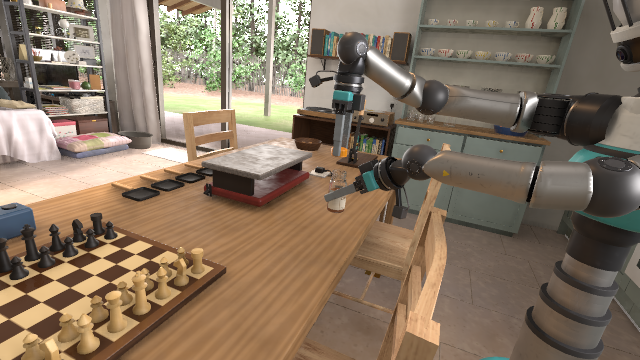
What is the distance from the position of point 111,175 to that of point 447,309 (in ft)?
11.193

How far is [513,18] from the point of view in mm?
2736

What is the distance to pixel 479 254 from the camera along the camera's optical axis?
244.8cm

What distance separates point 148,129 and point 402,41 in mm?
3791

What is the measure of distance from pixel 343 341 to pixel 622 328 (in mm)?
1651

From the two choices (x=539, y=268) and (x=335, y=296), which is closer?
(x=335, y=296)

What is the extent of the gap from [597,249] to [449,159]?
440 mm

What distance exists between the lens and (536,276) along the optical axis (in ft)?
7.295

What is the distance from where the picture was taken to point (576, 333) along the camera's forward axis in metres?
0.713

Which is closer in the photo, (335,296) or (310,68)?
(335,296)

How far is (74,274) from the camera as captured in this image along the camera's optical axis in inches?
24.33

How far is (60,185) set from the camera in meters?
2.928

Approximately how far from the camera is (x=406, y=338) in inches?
12.96

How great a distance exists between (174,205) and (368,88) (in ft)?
9.239

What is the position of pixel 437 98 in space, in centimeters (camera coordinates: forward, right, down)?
(78.4, 29.7, -20.6)

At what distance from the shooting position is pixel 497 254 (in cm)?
247.6

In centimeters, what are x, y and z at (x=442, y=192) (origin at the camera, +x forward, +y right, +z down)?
(289.7, 114.3, 11.7)

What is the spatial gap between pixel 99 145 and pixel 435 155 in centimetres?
443.5

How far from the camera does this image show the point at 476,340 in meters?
1.590

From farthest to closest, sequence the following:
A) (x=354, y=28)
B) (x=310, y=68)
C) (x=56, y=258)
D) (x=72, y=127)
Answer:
(x=72, y=127) > (x=310, y=68) > (x=354, y=28) > (x=56, y=258)

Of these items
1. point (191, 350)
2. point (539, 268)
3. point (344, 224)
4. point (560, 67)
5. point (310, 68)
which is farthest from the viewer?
point (310, 68)

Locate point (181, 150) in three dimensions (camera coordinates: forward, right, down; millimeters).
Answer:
(4492, -2003, -427)

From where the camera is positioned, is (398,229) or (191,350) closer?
(191,350)
